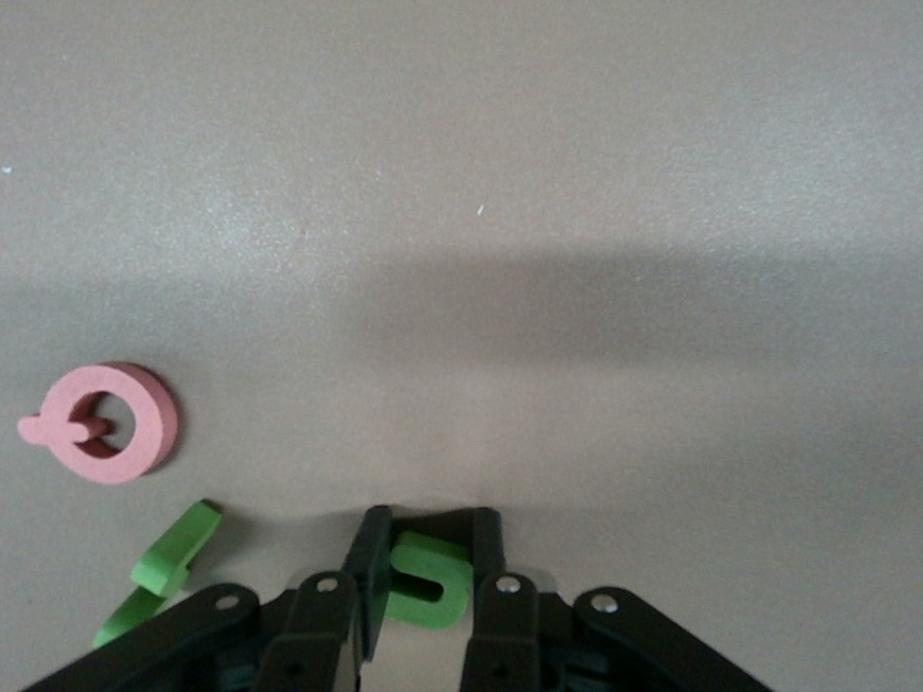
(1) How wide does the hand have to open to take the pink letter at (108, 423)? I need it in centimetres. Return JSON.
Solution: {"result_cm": 3.4}
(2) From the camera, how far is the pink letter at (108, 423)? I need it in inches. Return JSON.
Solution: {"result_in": 6.1}
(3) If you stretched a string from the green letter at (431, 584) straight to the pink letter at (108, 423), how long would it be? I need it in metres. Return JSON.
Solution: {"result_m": 0.101}
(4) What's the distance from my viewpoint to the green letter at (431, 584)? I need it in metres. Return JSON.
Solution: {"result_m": 0.155}
